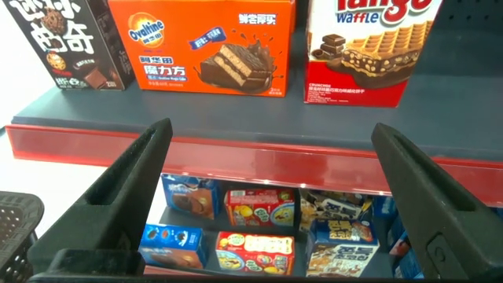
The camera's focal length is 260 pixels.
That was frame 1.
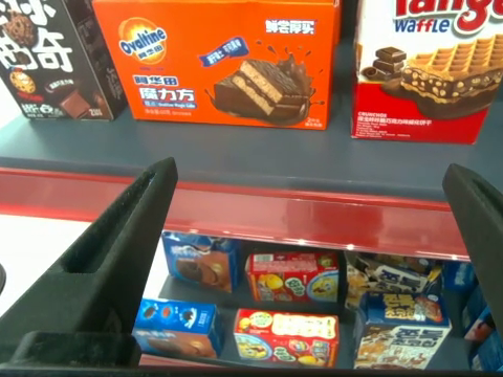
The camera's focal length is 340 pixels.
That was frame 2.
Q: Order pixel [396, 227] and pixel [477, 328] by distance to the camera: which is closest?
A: pixel [396, 227]
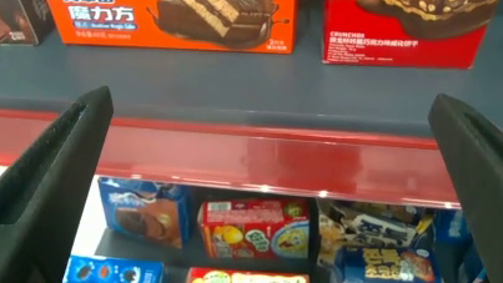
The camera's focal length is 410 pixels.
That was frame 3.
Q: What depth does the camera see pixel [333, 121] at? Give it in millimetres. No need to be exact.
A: 243 millimetres
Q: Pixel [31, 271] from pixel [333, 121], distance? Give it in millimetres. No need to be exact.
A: 192 millimetres
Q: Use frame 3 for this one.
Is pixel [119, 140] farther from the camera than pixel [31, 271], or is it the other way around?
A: pixel [119, 140]
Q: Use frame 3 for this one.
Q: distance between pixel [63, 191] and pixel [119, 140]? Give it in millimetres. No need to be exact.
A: 169 millimetres
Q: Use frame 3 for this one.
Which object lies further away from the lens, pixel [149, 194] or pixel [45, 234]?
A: pixel [149, 194]
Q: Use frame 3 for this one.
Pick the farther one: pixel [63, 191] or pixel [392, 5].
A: pixel [392, 5]
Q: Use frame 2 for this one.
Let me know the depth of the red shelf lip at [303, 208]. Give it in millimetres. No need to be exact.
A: 241 millimetres
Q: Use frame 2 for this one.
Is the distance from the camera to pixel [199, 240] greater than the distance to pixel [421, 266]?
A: yes
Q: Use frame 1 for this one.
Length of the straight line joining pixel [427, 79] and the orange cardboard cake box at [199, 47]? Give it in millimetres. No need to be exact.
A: 267 millimetres
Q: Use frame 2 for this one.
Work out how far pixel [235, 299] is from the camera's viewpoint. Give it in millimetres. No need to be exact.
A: 621 millimetres
